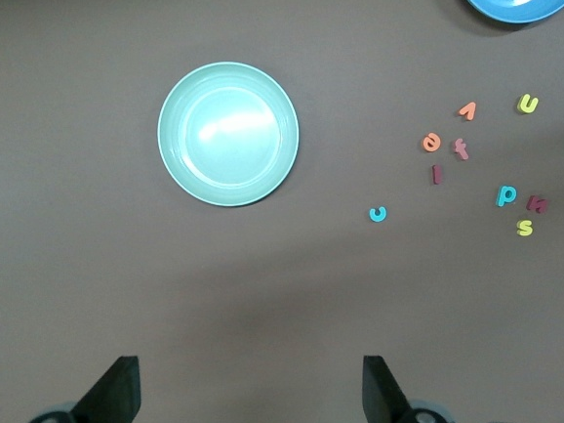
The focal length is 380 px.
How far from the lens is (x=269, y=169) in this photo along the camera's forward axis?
552 mm

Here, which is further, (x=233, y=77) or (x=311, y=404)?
(x=311, y=404)

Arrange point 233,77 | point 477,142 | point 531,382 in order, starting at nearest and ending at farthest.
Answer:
point 233,77, point 477,142, point 531,382

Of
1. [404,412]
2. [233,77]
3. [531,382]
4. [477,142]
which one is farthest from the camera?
[531,382]

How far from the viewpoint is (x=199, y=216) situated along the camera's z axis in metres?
0.565

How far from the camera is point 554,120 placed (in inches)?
22.62

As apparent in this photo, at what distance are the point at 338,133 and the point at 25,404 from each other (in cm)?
64.8

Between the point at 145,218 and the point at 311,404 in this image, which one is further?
the point at 311,404

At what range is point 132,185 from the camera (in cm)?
55.6

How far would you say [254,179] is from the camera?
0.554 meters

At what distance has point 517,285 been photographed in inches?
23.61

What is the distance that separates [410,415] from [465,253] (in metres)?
0.544

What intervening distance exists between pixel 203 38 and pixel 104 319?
1.463 ft

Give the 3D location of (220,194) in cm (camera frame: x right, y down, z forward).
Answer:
(-9.0, -2.4, 54.9)

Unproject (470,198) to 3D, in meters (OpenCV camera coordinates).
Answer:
(0.289, -0.019, 0.582)

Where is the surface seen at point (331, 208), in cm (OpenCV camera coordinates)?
(7.4, -0.4, 57.3)

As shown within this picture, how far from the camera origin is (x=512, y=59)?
562mm

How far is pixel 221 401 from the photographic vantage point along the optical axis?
0.597 m

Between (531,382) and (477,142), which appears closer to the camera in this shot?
(477,142)

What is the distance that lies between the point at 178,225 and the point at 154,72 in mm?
222

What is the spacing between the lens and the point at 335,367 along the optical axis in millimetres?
600

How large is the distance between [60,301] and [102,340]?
88 mm

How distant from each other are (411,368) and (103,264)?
51.2cm
